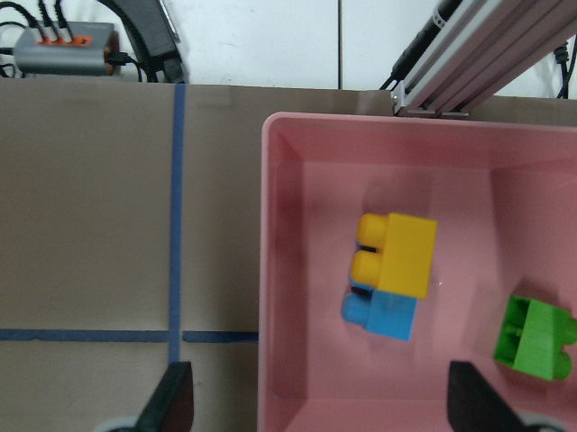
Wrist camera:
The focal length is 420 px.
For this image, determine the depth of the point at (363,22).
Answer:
45.5 centimetres
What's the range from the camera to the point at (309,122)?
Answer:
29.2 centimetres
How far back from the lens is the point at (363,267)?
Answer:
32.0 centimetres
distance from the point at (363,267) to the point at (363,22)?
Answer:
28.7 centimetres
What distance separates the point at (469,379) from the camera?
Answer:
13.0 centimetres
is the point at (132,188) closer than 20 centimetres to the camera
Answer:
no
